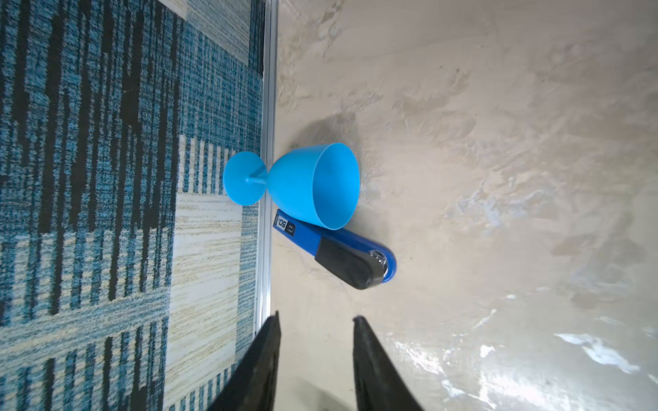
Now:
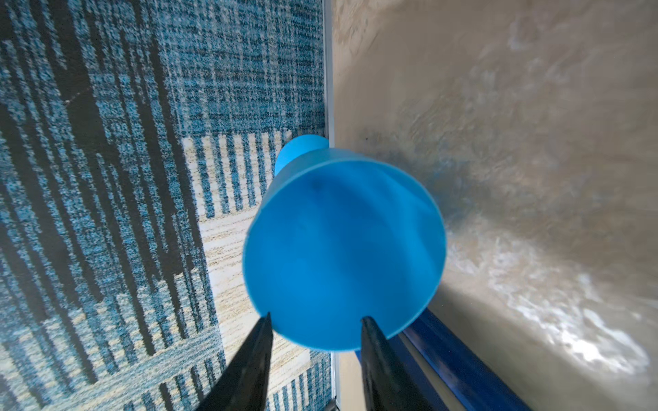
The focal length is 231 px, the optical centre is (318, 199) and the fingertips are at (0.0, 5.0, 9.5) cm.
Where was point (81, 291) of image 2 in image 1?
[81, 218]
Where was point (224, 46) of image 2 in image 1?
[212, 95]
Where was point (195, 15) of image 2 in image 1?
[201, 76]
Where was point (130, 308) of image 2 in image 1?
[110, 246]
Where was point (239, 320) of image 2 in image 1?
[186, 288]
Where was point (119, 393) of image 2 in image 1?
[70, 335]
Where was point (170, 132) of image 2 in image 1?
[174, 128]
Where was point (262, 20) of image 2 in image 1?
[232, 90]
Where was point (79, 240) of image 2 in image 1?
[97, 176]
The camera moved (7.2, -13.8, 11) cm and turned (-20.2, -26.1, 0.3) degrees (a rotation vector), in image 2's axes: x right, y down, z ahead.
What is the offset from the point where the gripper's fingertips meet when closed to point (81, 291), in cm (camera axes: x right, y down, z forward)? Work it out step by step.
In image 1: (81, 218)
Lens distortion: small
Without the rotation = (81, 218) rotated by (20.2, 26.1, -0.3) degrees = (232, 140)
Disparity in x = 232 − 81 = 151 px
Pixels from centre = 232 − 318 = -86 px
Depth = (focal length × move right − pixels from centre × move ahead) / disparity = (231 × 7.2 − (-86) × 11) / 151 = (1663.2 − (-946)) / 151 = 2609.2 / 151 = 17.3 cm
Right of the camera ≈ -17.8 cm
Down from the camera ≈ 6.5 cm
Offset = (right, down, depth) − fingertips = (-17.8, 6.5, 17.3) − (0.0, 5.0, 9.5) = (-17.8, 1.5, 7.8) cm
Between the fingers? no
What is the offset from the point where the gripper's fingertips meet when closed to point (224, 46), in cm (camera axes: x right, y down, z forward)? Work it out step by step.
In image 1: (212, 95)
Lens distortion: small
Without the rotation = (212, 95) rotated by (20.2, 26.1, -0.3) degrees = (313, -7)
Disparity in x = 313 − 224 = 89 px
Pixels from centre = 313 − 318 = -5 px
Depth = (focal length × move right − pixels from centre × move ahead) / disparity = (231 × 7.2 − (-5) × 11) / 89 = (1663.2 − (-55)) / 89 = 1718.2 / 89 = 19.3 cm
Right of the camera ≈ -7.8 cm
Down from the camera ≈ -12.0 cm
Offset = (right, down, depth) − fingertips = (-7.8, -12.0, 19.3) − (0.0, 5.0, 9.5) = (-7.8, -17.0, 9.8) cm
Between the fingers? no
